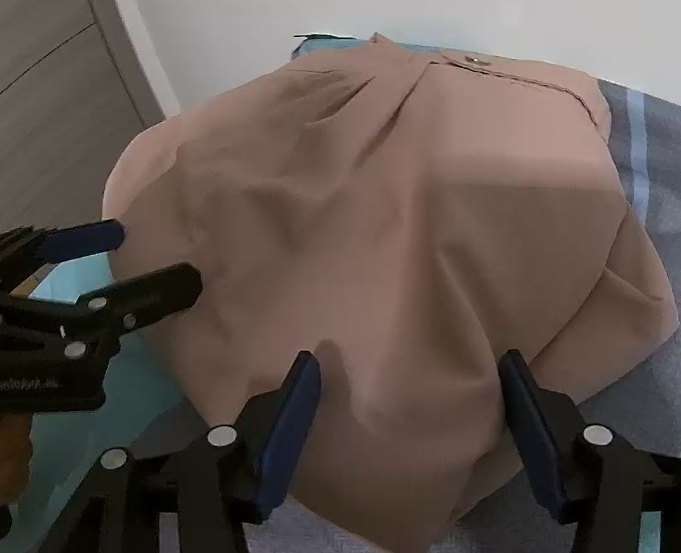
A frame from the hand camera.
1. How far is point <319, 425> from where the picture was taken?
I'd estimate 11.0 cm.
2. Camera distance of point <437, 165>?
Its depth is about 13.3 cm.
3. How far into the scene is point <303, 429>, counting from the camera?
That's 9.7 cm.
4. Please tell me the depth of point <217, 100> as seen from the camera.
About 31.2 cm.
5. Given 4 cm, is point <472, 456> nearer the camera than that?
no
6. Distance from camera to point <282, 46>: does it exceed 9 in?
yes
